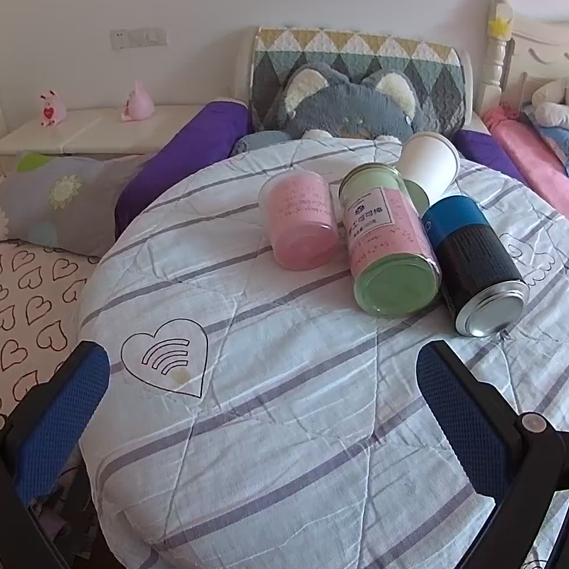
**Suppose I mirror this picture across its horizontal axis. Would the nightstand at (87, 135) then appear on the left or right?**
Left

**A rope from the camera is just long enough to reach the nightstand at (87, 135). Would it reach the pink cup at (300, 221) too?**
Yes

**Scanning the image from right to left, is the blue-and-black can at (474, 265) passed before the green-and-pink jar at (387, 241)?**
Yes

**Which side of the white paper cup at (429, 162) is the inner side, facing the pink cup at (300, 221), in the image, left or right?**
Left

**To grab the nightstand at (87, 135) from the side while staying clear of the blue-and-black can at (474, 265), approach from its right or left side, camera's view?**
Left

**With view-space z negative in front of the camera, would the green-and-pink jar at (387, 241) or the nightstand at (87, 135) have a z of greater magnitude? Answer the nightstand at (87, 135) or the green-and-pink jar at (387, 241).**
The nightstand

